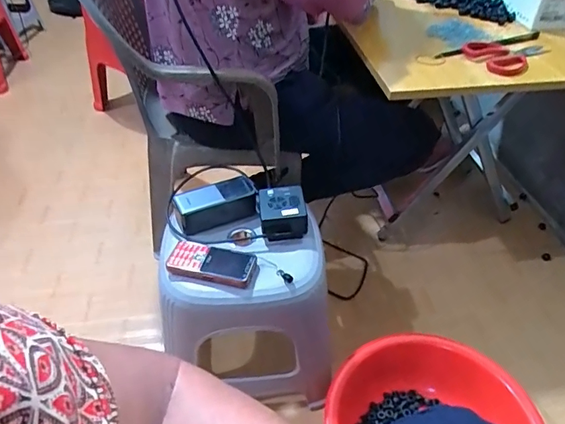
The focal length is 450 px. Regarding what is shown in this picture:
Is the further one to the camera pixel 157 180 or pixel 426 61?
pixel 157 180

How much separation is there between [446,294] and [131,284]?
89.1 cm

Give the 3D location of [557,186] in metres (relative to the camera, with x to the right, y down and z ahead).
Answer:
(0.689, -0.065, 1.135)

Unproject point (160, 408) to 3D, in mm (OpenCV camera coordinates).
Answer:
(-65, 103, 239)

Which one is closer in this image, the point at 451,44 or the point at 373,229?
the point at 451,44

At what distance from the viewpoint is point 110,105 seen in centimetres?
188.2

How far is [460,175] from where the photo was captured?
4.411 feet

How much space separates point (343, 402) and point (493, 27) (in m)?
0.763

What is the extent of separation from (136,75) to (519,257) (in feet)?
3.092

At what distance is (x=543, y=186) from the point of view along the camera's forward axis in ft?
3.877

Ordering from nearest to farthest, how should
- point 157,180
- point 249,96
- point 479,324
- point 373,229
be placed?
point 249,96 → point 157,180 → point 479,324 → point 373,229

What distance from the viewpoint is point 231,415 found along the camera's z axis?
23.3 centimetres

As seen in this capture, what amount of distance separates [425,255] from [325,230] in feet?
0.876

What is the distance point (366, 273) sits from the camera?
1.066m

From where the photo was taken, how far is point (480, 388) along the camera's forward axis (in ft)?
2.302

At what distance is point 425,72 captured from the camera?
2.464 feet

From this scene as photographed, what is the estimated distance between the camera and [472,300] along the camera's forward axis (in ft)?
3.572

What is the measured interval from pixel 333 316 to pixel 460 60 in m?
0.562

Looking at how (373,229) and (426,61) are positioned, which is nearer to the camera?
(426,61)

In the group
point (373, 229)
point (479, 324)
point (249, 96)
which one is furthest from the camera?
point (373, 229)

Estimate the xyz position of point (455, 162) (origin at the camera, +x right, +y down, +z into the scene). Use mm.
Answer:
(383, -109, 1004)

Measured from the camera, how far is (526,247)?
109.7cm

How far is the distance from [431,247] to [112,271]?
0.911 meters
